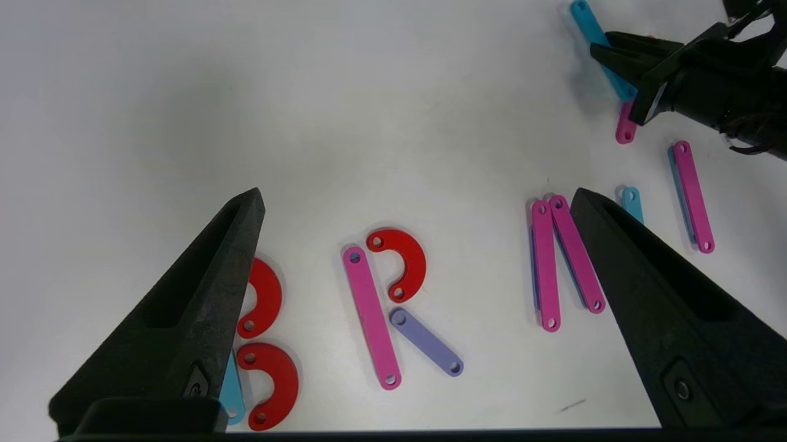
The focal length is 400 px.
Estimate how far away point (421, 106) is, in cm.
38.1
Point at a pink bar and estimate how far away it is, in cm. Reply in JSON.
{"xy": [356, 264], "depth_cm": 34.9}
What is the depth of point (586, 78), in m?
0.427
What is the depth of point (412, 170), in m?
0.376
